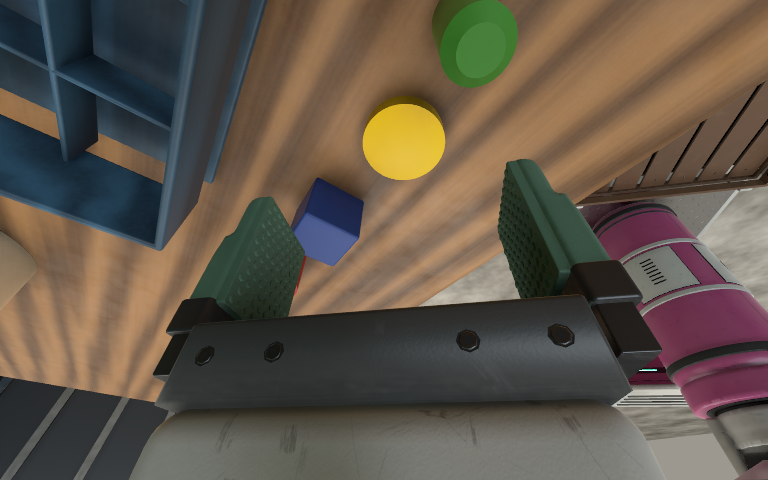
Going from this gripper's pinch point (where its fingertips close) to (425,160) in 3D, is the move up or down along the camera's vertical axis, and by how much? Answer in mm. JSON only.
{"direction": "up", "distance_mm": 44}

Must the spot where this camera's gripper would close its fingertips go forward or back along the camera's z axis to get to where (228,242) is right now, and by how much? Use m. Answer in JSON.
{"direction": "back", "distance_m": 0.023}

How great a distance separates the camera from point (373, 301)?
372mm

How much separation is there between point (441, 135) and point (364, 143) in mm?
52

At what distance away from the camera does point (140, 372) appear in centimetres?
60.9

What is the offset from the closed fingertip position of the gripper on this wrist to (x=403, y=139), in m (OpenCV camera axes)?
(0.010, -0.054, 0.061)

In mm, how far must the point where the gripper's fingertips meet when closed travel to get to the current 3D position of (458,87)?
109

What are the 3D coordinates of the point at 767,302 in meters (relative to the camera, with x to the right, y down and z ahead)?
(2.211, 0.360, 1.686)

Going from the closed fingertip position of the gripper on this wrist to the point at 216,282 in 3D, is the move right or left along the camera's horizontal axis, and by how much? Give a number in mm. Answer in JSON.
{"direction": "left", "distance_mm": 57}

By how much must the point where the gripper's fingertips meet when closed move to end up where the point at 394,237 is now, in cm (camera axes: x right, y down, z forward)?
(0.8, 0.9, 15.4)

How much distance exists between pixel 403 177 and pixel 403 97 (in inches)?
2.14

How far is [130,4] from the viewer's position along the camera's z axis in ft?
0.499

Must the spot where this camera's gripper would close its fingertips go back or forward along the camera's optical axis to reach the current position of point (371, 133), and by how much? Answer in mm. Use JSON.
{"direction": "forward", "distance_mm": 62}

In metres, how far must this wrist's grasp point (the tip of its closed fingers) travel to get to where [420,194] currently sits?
0.121

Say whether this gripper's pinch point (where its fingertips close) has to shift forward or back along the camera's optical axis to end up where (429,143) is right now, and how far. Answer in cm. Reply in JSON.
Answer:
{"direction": "forward", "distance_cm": 6.4}

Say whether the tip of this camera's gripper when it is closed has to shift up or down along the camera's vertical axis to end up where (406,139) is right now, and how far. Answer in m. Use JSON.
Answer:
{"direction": "up", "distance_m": 0.054}

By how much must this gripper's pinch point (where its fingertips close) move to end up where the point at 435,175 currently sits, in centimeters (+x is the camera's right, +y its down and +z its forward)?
(3.8, -3.9, 10.1)

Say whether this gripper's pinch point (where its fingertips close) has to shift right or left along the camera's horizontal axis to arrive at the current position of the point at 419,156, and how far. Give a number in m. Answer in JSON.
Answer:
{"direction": "right", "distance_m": 0.022}

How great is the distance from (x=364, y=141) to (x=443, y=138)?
5.3cm

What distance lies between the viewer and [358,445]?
0.167 ft
